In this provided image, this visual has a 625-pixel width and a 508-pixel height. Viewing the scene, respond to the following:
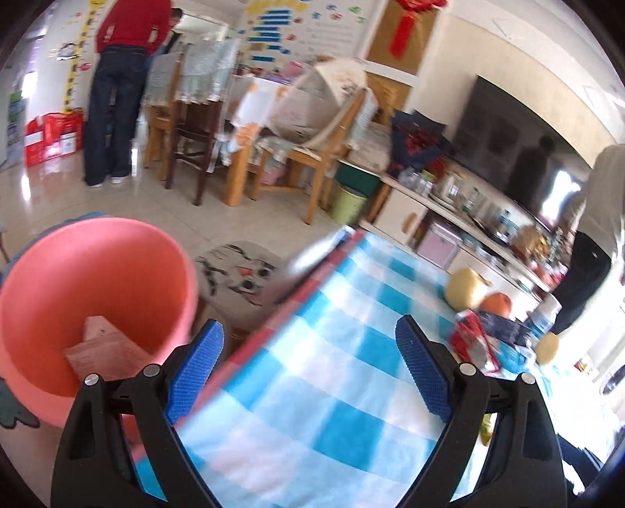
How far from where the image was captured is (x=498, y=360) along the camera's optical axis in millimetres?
250

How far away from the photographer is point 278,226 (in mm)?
1379

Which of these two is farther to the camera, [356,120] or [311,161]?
[311,161]

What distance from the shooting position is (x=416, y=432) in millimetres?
171

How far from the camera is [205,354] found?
0.287 feet

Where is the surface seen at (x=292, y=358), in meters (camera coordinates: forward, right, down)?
(0.210, -0.015, 0.097)

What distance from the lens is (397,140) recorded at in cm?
129.5

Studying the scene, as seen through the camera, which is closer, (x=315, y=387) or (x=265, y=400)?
(x=265, y=400)

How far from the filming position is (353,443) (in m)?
0.154

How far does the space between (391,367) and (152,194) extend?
1.557 metres

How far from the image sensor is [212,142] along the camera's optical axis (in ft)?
3.572

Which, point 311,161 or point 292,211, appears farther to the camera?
point 292,211

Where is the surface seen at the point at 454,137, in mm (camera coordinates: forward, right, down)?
(1262, 985, -797)

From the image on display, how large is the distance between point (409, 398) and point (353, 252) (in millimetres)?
262

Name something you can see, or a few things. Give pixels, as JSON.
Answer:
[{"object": "pink bin", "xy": [98, 297]}]

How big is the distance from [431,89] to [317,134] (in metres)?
0.945

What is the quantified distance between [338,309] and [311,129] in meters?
1.267

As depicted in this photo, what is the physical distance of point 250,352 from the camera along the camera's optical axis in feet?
0.650
